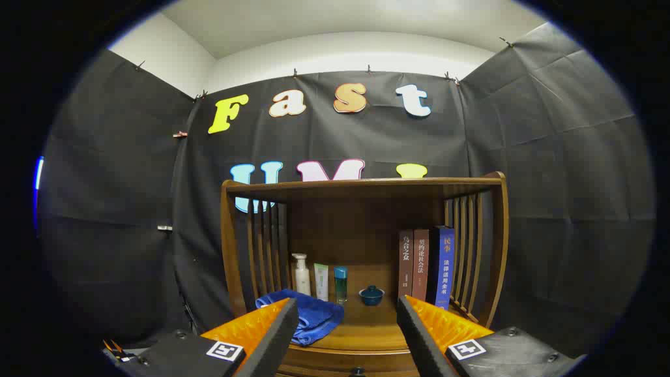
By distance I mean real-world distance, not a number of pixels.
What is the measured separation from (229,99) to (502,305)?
216.4 centimetres

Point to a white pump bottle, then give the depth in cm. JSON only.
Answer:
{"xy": [301, 274], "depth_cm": 58.3}

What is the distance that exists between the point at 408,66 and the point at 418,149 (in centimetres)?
83.1

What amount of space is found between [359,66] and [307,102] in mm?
533

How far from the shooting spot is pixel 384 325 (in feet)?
1.318

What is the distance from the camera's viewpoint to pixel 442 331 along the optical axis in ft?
0.240

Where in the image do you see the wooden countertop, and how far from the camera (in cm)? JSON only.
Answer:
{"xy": [377, 329], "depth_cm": 38.6}

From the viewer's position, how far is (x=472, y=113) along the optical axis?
1068 mm

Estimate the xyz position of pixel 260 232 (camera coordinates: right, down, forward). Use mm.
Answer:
(-194, 125, 517)

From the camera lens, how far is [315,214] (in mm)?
725

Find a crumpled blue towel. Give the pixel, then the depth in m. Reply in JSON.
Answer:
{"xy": [311, 317], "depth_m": 0.380}

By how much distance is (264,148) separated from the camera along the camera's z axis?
1.179 meters

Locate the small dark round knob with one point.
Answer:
[356,376]

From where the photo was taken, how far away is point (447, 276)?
43.9cm

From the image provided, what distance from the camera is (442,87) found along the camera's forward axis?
1.197 metres

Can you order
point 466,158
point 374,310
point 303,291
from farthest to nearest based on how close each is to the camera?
1. point 466,158
2. point 303,291
3. point 374,310

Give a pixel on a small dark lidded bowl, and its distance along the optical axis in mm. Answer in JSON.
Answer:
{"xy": [371, 295], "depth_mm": 524}

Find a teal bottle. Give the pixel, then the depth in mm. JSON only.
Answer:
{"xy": [341, 284], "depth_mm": 568}

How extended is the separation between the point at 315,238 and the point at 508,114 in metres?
1.179

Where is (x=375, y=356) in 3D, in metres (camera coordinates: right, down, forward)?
(0.073, 0.369, 0.282)

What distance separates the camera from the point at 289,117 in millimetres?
1216

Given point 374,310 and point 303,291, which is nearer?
point 374,310

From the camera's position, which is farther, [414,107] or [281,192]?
[414,107]
